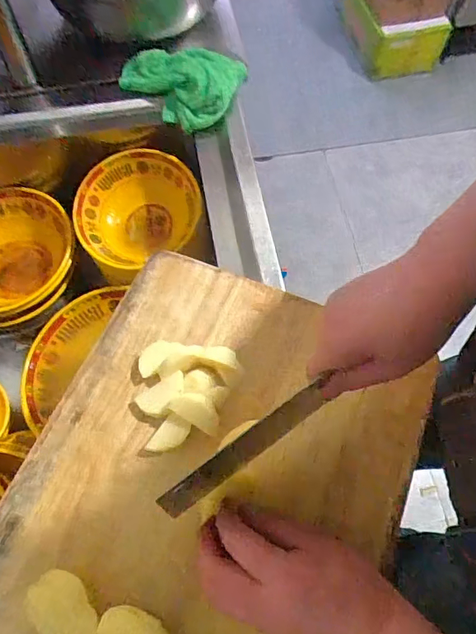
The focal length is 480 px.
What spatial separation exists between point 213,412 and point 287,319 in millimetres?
120

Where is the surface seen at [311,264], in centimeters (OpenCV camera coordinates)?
(24.2, -17.2, 158.2)

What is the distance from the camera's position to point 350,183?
59.41 inches

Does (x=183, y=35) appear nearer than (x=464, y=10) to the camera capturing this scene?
Yes

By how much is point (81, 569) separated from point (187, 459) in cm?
12.0

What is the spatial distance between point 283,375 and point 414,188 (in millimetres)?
1393

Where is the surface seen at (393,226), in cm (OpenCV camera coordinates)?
(52.4, -30.7, 162.4)

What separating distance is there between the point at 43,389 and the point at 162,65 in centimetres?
45.7

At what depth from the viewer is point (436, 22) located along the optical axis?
161.0 cm

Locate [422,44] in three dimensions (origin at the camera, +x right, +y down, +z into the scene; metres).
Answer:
(0.668, -0.987, 1.740)

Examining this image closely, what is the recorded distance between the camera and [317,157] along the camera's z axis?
1.591m

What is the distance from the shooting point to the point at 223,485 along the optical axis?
0.398 metres

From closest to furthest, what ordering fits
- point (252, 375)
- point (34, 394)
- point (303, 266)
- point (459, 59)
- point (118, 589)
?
point (118, 589)
point (252, 375)
point (34, 394)
point (303, 266)
point (459, 59)

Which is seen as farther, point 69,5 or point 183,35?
point 183,35

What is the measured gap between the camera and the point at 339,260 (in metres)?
1.612

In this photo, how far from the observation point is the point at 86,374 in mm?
462

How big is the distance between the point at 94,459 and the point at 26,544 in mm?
83

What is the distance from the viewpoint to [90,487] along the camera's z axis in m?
0.421

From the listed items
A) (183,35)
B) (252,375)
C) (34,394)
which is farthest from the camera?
(183,35)

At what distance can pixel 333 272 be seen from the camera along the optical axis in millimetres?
1604

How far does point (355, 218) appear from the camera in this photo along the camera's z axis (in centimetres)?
158.1

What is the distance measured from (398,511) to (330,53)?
70.40 inches

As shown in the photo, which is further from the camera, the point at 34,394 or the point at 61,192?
the point at 61,192
